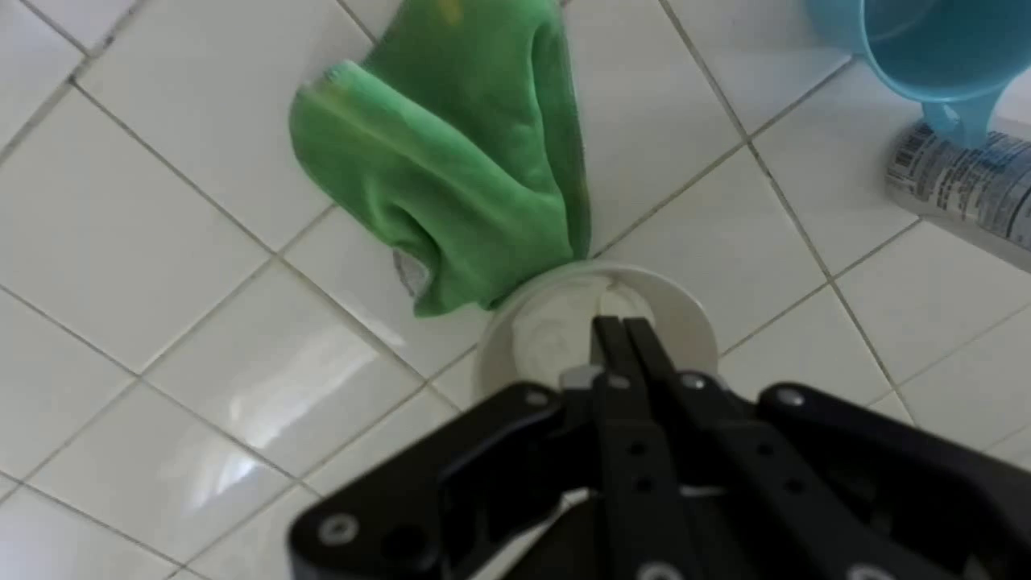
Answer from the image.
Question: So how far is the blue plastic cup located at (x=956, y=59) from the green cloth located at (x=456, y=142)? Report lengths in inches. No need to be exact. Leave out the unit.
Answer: 9

